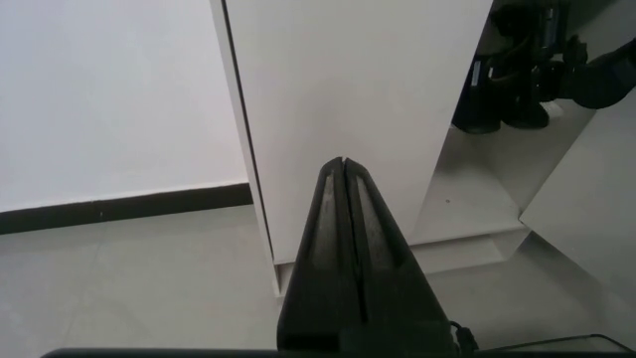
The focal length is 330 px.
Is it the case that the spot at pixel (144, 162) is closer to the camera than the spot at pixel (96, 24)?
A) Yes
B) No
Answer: B)
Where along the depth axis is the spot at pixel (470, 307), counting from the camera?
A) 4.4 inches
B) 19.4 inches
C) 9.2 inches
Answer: B)
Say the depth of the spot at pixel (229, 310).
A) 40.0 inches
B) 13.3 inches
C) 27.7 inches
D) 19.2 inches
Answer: D)
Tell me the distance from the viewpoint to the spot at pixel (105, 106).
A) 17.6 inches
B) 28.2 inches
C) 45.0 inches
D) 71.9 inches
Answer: A)
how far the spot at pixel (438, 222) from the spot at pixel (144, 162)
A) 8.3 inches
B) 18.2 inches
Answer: B)
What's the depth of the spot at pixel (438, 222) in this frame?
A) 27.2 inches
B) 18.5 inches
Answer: B)
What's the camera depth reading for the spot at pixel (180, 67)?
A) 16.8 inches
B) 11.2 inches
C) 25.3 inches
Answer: A)
